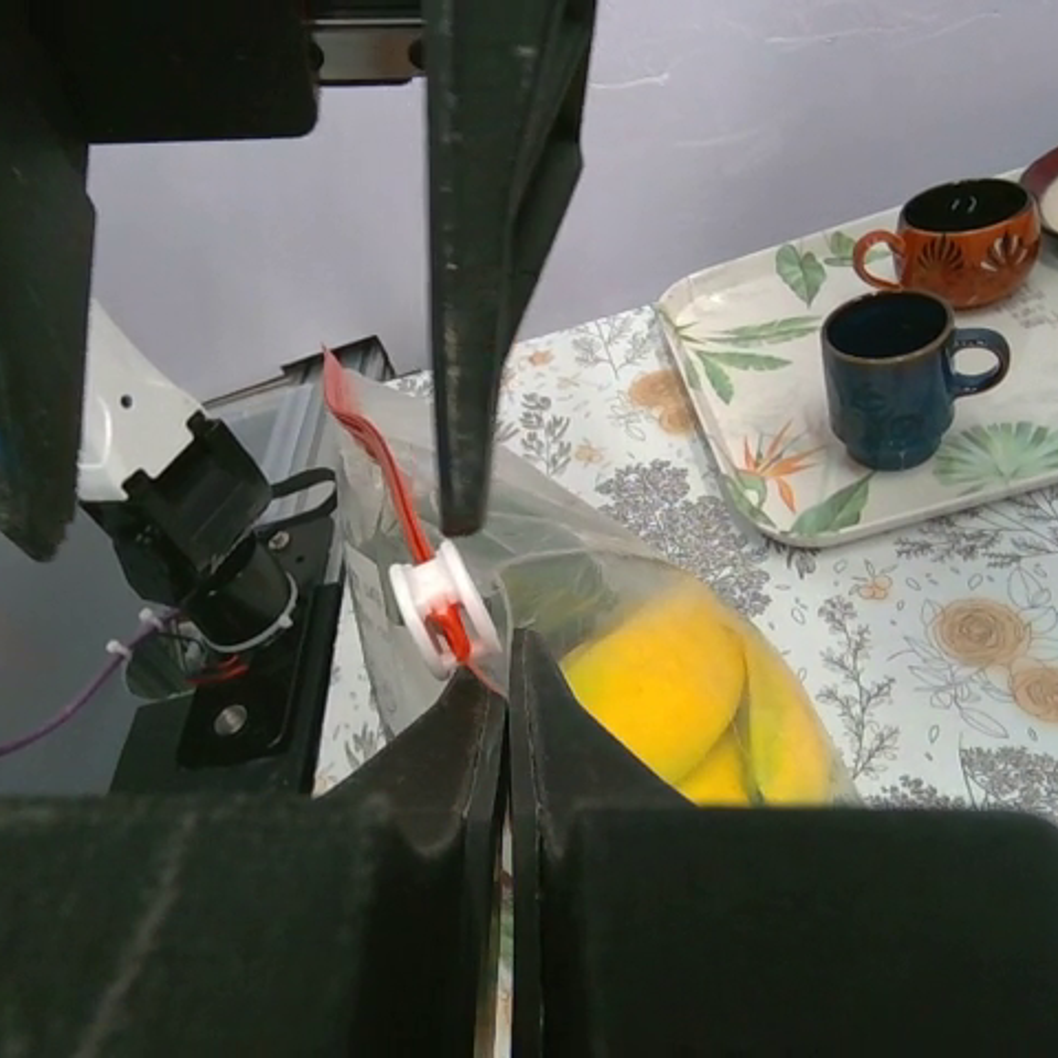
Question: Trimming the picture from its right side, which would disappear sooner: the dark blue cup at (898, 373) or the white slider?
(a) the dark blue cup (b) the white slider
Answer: (a)

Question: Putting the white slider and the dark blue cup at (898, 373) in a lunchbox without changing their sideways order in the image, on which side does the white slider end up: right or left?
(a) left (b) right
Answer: (a)

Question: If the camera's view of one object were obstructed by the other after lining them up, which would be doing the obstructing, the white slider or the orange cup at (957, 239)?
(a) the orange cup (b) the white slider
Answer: (b)

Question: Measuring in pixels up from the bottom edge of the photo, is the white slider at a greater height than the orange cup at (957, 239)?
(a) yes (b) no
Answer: (b)

